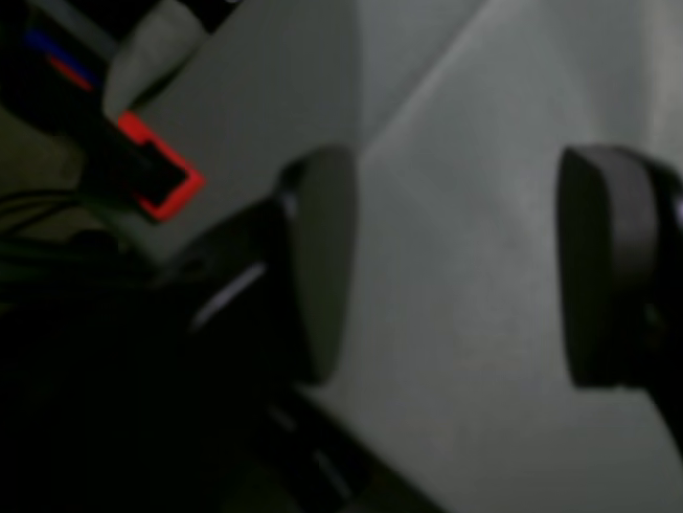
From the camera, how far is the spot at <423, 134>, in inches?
10.7 in
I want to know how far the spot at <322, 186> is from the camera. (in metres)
0.102 m
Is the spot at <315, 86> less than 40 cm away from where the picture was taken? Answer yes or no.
yes
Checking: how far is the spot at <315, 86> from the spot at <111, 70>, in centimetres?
10.5 cm
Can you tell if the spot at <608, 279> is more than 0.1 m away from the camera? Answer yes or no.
no
